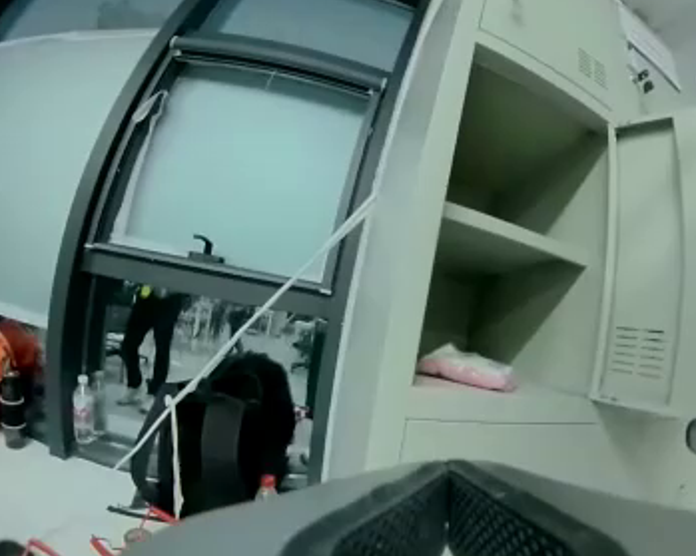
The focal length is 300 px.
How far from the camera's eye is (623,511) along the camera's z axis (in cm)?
4.0

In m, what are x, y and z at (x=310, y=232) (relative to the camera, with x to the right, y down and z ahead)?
(-0.126, -0.151, 1.029)

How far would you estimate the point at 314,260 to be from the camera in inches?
27.23

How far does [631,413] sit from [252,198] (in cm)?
113.7

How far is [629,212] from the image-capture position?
28.6 centimetres

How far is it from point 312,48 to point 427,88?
96.5 cm

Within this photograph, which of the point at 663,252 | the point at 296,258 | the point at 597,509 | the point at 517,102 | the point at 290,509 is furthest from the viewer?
the point at 296,258

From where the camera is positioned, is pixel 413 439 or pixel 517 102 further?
pixel 517 102

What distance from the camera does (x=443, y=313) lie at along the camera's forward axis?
2.247ft

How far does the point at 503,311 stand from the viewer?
0.55 metres

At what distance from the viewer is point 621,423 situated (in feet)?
0.86

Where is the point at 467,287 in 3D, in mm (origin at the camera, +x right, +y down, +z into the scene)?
(289, 21, 697)

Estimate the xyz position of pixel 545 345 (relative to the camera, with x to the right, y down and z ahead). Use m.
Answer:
(0.311, 0.106, 0.401)

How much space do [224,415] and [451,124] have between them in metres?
0.69

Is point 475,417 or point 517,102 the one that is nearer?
point 475,417

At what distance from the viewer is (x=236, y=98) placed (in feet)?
3.54

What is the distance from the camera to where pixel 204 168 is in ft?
3.43

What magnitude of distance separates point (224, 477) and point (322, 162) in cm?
96.3

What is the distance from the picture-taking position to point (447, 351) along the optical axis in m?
0.38

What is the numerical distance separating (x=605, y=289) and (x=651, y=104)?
424 millimetres

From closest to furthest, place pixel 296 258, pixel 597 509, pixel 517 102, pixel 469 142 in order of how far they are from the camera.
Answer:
pixel 597 509 < pixel 517 102 < pixel 469 142 < pixel 296 258

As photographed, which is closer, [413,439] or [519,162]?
[413,439]

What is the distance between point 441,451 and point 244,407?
0.57m
